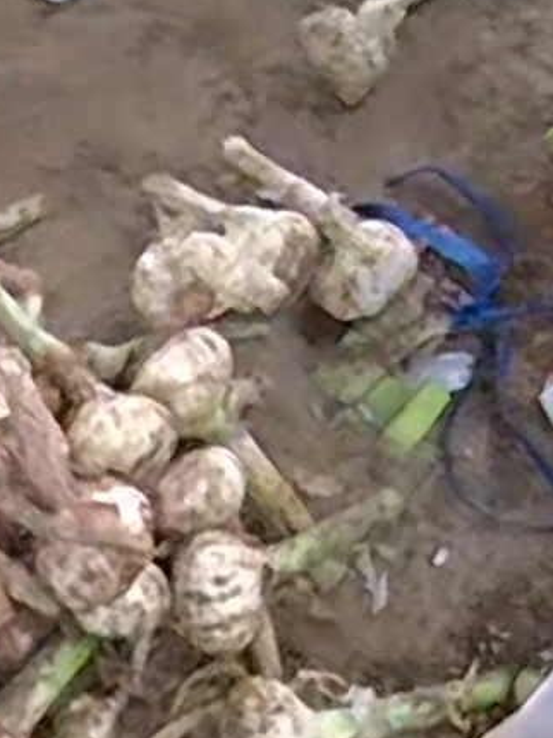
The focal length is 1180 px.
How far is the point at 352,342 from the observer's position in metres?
0.59

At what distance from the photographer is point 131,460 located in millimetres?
496

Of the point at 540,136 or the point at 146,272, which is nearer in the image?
the point at 146,272

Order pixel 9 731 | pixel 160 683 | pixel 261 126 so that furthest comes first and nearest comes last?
pixel 261 126 > pixel 160 683 > pixel 9 731

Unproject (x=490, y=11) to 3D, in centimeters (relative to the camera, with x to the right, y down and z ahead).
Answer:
(13.3, -22.2, 71.8)

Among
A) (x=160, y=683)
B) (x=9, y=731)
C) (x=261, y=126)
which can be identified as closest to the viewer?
(x=9, y=731)

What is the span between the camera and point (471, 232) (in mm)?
635

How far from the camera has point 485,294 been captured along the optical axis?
1.966 ft

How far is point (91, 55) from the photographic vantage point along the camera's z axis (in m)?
0.70

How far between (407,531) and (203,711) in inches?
4.99

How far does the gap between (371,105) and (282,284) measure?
15.3 centimetres

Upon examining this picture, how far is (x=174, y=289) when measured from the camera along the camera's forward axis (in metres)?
0.54

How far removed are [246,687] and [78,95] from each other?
0.37m

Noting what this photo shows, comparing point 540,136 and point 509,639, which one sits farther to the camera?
point 540,136

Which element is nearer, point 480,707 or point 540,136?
point 480,707

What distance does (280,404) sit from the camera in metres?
0.58

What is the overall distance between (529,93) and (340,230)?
0.19 metres

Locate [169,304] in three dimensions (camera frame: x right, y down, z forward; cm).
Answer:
(-5.0, -3.0, 54.2)

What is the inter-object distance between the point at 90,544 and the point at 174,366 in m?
0.11

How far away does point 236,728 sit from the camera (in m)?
0.47

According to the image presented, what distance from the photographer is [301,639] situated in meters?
0.53

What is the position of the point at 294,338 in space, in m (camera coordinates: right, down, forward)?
(0.009, -0.016, 0.600)

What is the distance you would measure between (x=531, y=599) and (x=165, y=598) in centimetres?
17.2
